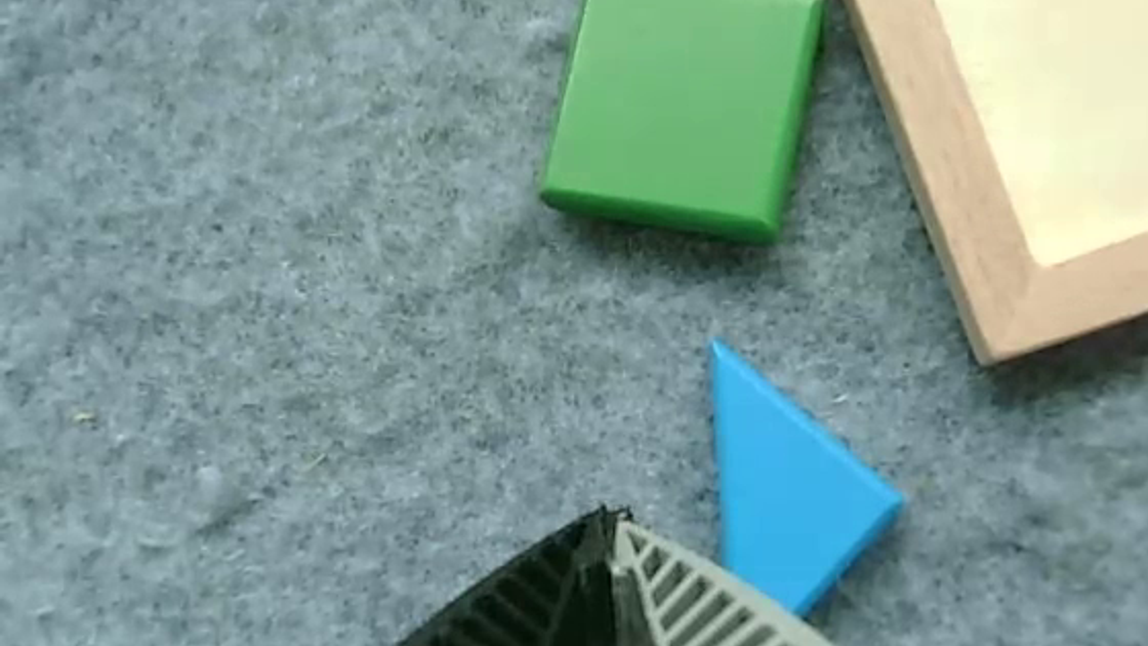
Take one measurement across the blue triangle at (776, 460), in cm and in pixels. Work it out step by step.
Real span ≈ 1.9 cm
Opposite edges: (722, 525), (812, 419)
Apparent span = √((812 − 722)² + (525 − 419)²) = 139 px
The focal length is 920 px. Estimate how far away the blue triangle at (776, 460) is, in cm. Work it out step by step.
Depth = focal length × real span ÷ apparent span = 920 × 1.9 ÷ 139 = 12.6 cm
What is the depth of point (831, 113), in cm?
13.9
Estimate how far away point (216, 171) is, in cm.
15.5
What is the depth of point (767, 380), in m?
0.14
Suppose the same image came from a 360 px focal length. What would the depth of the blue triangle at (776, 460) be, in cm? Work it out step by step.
Depth = focal length × real span ÷ apparent span = 360 × 1.9 ÷ 139 = 4.9 cm
